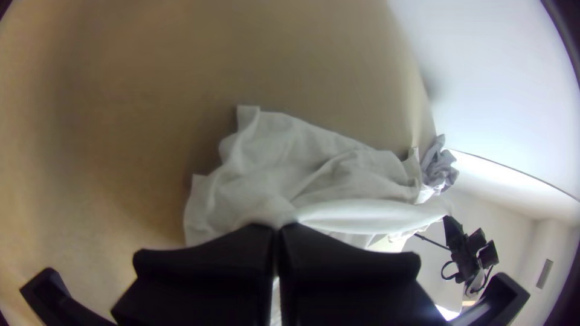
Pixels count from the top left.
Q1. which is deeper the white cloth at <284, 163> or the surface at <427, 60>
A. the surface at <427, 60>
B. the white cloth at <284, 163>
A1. A

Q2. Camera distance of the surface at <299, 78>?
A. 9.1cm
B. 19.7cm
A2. B

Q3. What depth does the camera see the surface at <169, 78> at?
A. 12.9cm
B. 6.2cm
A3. A

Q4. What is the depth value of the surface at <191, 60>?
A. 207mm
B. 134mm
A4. B

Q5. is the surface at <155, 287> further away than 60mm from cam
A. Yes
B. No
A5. B

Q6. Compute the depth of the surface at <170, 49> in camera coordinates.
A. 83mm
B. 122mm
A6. B

